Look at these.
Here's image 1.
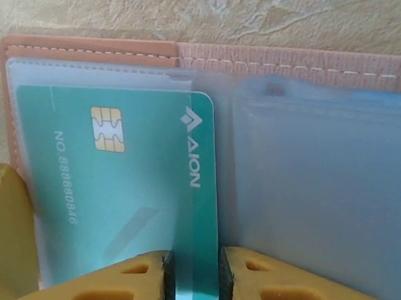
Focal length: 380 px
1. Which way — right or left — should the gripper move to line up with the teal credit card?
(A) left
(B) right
(A)
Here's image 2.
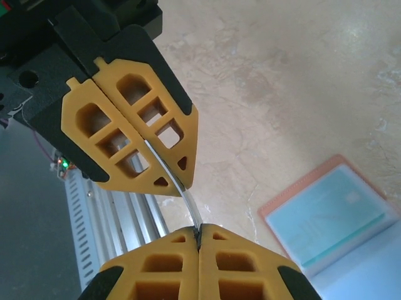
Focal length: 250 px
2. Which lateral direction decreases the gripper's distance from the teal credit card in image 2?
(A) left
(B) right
(B)
